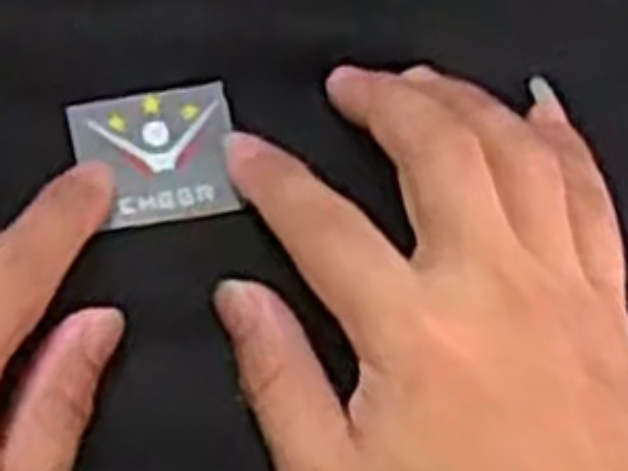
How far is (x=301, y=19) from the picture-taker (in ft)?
1.427

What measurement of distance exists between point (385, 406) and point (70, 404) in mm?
81

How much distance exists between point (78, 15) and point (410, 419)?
0.150m

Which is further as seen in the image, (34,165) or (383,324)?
(34,165)

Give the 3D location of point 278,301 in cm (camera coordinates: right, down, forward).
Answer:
(-1.0, 1.8, 40.5)

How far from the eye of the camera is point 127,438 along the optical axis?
0.403m

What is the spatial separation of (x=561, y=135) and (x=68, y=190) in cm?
14.2

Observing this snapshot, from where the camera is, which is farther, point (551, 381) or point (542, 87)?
point (542, 87)

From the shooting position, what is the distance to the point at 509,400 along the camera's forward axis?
0.371m

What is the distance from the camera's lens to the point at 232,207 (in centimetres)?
42.2

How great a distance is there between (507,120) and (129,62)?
0.108m

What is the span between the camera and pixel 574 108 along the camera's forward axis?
1.458ft

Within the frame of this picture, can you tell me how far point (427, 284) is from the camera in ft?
1.242

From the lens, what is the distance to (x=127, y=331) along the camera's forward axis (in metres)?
0.406

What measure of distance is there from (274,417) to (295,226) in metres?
0.050

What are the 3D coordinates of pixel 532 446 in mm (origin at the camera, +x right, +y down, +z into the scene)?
(52, 50, 369)

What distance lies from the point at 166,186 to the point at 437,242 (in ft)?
0.265

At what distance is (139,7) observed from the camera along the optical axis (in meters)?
0.427

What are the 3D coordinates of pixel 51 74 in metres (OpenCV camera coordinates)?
(-0.075, -0.046, 0.422)

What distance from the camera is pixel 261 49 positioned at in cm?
43.3
